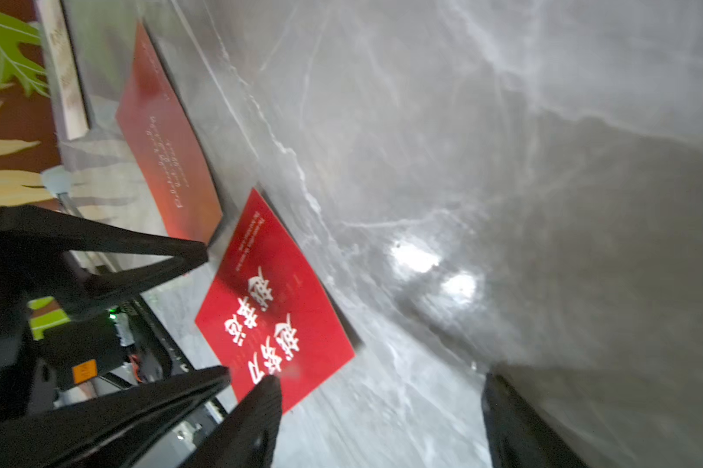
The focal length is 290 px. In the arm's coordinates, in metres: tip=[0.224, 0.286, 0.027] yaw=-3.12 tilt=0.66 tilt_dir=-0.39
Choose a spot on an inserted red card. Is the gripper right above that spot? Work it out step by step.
Inserted red card: pixel (153, 121)
Spot straight below the gripper: (416, 355)
Error right in the image ≈ -0.215 m
Error up in the image ≈ 0.095 m
Image right, in the arm's axes = (cos(yaw), sin(yaw)) = (cos(-3.12), sin(-3.12)) = (-1.000, -0.022)
Image up, in the arm's axes = (-sin(yaw), cos(yaw)) = (0.022, -1.000)
Move = error right · image right + error up · image up = -0.215 · (-1.000, -0.022) + 0.095 · (0.022, -1.000) = (0.217, -0.090) m
Target = tip + move = (0.224, 0.286) + (0.217, -0.090) = (0.441, 0.196) m
Length of the move = √(0.217² + (-0.090)²) = 0.235 m
Lined up (within 0.02 m)? 0.235 ≥ 0.02, so no
